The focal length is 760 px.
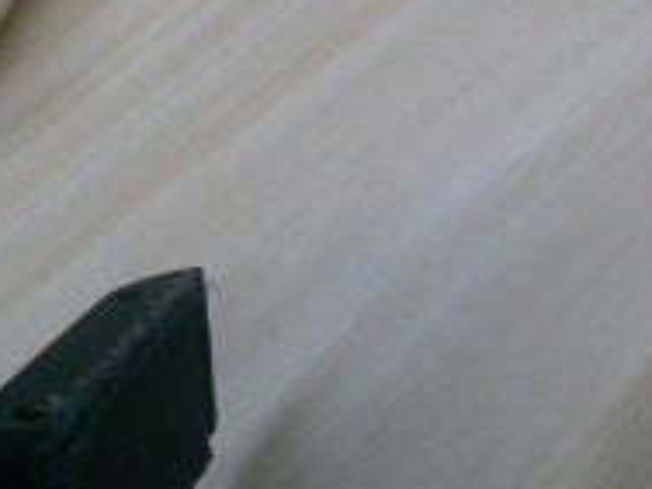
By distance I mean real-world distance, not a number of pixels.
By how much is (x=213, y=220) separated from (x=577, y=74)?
0.074 metres

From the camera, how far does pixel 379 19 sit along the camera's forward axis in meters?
0.155

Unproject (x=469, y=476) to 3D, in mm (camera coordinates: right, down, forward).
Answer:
(21, 34, 109)

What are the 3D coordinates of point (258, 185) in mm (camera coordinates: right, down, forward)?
(-11, -11, 139)

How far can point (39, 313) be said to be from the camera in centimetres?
13.3

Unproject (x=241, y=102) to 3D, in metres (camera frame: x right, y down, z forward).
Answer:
(-0.016, -0.027, 0.149)

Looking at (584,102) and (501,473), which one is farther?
(584,102)

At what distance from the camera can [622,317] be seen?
11.7cm

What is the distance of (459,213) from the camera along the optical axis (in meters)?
0.130

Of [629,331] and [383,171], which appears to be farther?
[383,171]

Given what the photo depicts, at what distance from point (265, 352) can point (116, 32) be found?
79 mm

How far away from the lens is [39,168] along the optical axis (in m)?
0.148

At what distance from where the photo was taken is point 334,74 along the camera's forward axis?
0.489 feet

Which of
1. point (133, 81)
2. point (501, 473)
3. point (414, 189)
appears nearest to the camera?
point (501, 473)

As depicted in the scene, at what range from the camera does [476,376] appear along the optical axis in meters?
0.116

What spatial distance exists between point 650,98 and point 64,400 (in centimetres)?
11.5

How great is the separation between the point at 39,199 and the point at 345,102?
0.190 feet

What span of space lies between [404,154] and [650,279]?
49 millimetres

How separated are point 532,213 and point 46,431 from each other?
88 millimetres

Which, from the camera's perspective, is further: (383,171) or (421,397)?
(383,171)

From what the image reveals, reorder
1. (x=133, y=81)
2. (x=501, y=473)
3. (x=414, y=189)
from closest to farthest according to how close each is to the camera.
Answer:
1. (x=501, y=473)
2. (x=414, y=189)
3. (x=133, y=81)

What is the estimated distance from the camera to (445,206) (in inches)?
5.17

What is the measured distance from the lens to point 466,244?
0.127 m
